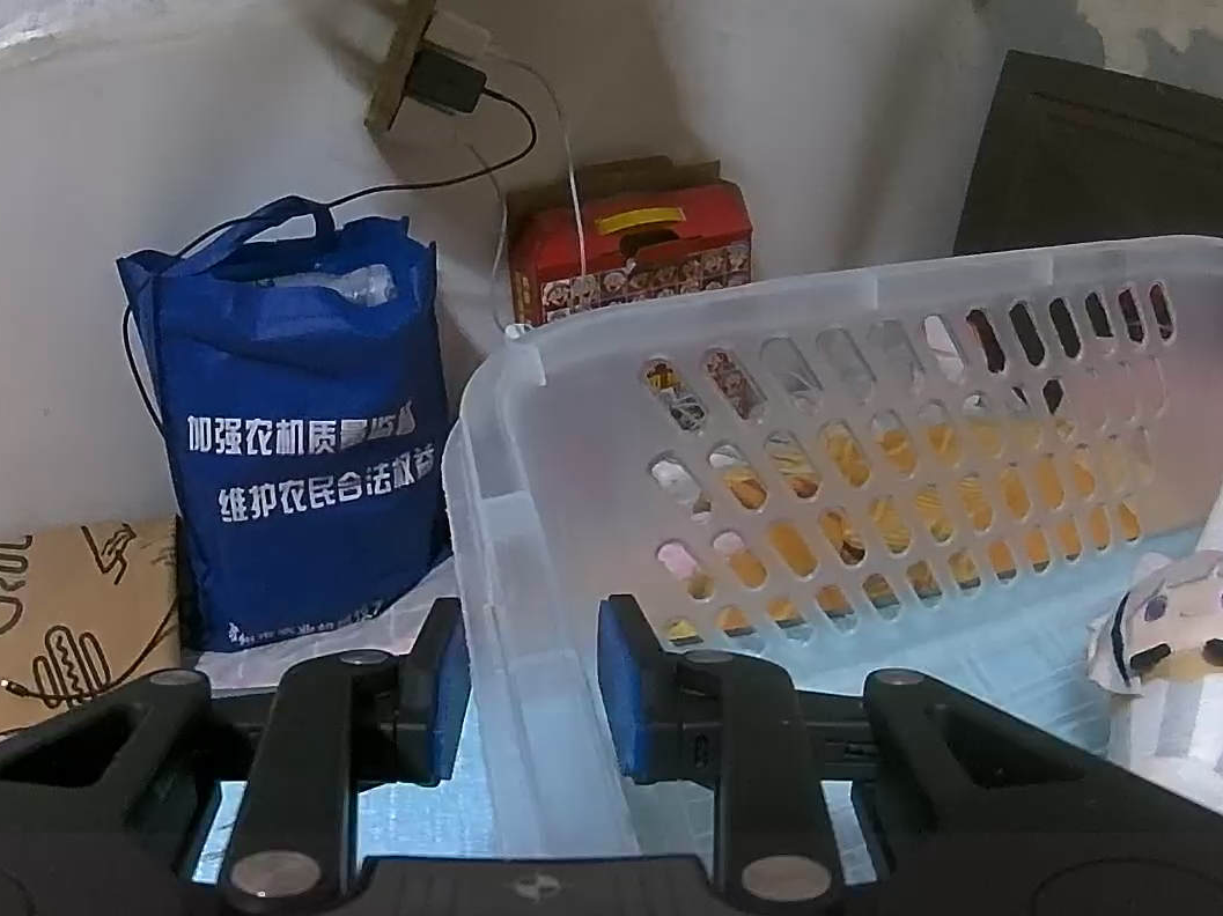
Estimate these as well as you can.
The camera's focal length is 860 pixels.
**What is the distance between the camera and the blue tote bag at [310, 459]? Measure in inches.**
It's roughly 26.9 inches from the lens.

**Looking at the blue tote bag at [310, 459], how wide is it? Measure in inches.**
9.6 inches or so.

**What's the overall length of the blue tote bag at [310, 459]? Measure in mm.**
It comes to about 378 millimetres.

